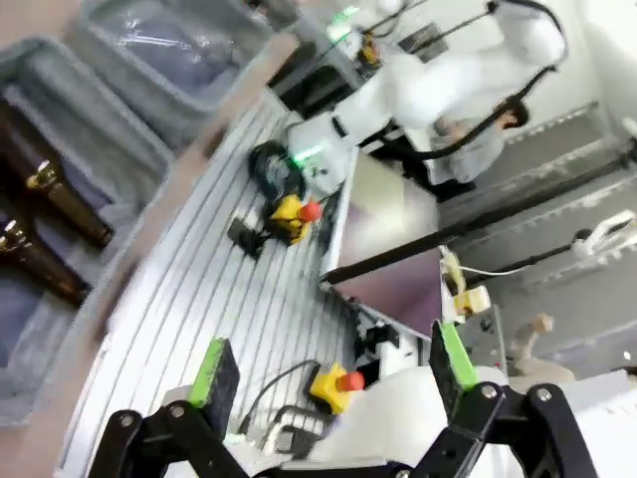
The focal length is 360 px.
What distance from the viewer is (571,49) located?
7.535 ft

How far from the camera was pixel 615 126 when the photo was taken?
2419 mm

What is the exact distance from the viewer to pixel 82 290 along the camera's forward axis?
252 mm

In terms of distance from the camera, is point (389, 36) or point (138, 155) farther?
point (389, 36)

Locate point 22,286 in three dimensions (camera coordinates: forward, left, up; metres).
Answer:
(0.229, 0.250, -0.035)

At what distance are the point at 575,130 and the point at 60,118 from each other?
3728 mm

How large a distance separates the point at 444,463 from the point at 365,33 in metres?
2.099

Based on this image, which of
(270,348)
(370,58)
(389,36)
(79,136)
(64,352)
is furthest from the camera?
(389,36)

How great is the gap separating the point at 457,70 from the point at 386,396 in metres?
0.690

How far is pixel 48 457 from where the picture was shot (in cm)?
19.5

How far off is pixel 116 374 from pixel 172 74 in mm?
424

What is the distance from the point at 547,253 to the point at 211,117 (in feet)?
4.321

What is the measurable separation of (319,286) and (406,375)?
1.703 ft

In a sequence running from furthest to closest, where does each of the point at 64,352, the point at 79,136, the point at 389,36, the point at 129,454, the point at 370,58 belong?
1. the point at 389,36
2. the point at 370,58
3. the point at 79,136
4. the point at 64,352
5. the point at 129,454

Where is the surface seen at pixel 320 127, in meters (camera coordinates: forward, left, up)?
(0.838, -0.004, 0.282)

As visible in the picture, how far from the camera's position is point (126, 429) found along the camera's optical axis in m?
0.080

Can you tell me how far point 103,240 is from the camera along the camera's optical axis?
286mm

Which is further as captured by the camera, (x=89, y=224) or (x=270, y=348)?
(x=270, y=348)

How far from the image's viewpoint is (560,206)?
241.9cm

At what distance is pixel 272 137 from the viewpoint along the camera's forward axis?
86.3 cm

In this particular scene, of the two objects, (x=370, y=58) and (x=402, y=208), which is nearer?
(x=402, y=208)

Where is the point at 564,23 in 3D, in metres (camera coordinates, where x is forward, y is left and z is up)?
(2.145, -2.110, 1.906)

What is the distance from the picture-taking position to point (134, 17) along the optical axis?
16.42 inches
